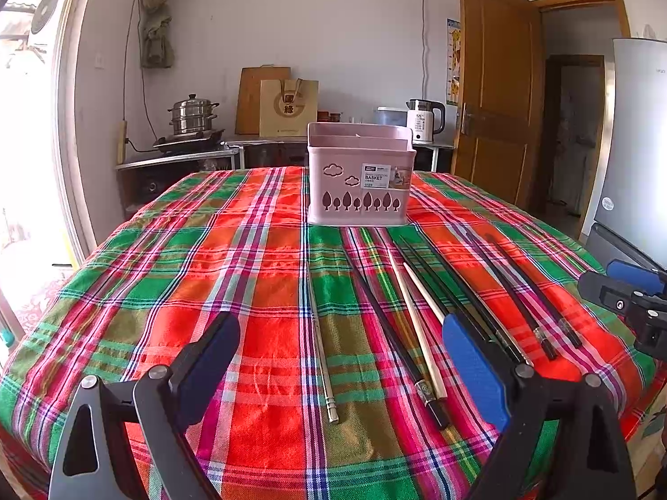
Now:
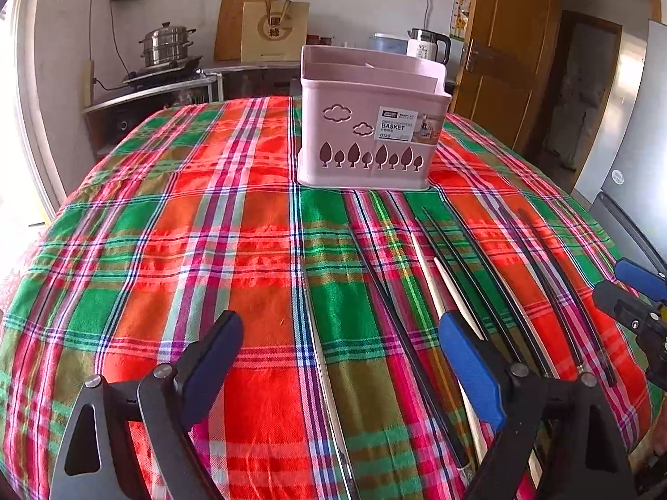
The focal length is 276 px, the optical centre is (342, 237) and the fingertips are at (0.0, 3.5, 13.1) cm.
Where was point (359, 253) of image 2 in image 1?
[348, 261]
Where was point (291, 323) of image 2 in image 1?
[297, 295]
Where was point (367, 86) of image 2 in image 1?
[353, 149]
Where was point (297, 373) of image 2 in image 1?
[298, 321]
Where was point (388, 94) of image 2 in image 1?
[369, 154]
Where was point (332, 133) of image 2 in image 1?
[330, 184]
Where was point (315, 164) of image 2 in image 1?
[319, 208]
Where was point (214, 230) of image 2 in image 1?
[246, 247]
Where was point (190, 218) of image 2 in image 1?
[228, 240]
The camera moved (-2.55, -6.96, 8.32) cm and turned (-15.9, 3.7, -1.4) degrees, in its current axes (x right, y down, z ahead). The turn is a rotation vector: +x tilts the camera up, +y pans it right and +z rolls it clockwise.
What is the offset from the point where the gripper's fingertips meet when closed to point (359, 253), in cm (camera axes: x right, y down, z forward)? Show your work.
Same point in image 1: (348, 261)
Lens distortion: small
Without the rotation = (348, 261) rotated by (15.9, -3.7, 1.4) degrees = (330, 184)
Shift in y = 184 - 253 = -69 px
Pixels from centre = 184 - 237 = -53 px
Depth = (focal length * move down - pixels from centre * move ahead) / shift = (276 * (-6.96) - (-53) * 8.32) / (-69) = (-1920.96 - (-440.96)) / (-69) = -1480 / (-69) = 21.4 cm
Right of the camera = (x - centre x) * depth / focal length = (359 - 342) * 21.4 / 276 = 1.3 cm
Down from the camera = (y - centre y) * depth / focal length = (253 - 237) * 21.4 / 276 = 1.2 cm
Offset = (right, down, depth) - fingertips = (1.3, 1.2, 21.4) - (0.0, 3.5, 13.1) = (1.3, -2.3, 8.3) cm
Between the fingers? no
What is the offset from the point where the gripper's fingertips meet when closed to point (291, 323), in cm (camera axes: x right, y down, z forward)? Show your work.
Same point in image 1: (297, 295)
Lens distortion: small
Without the rotation = (297, 295) rotated by (15.9, -3.7, 1.4) degrees = (279, 216)
Shift in y = 216 - 323 = -107 px
Pixels from centre = 216 - 237 = -21 px
Depth = (focal length * move down - pixels from centre * move ahead) / shift = (276 * (-6.96) - (-21) * 8.32) / (-107) = (-1920.96 - (-174.72)) / (-107) = -1746.24 / (-107) = 16.3 cm
Right of the camera: about -3.1 cm
Down from the camera: about 5.3 cm
Offset = (right, down, depth) - fingertips = (-3.1, 5.3, 16.3) - (0.0, 3.5, 13.1) = (-3.1, 1.8, 3.2) cm
Between the fingers? no
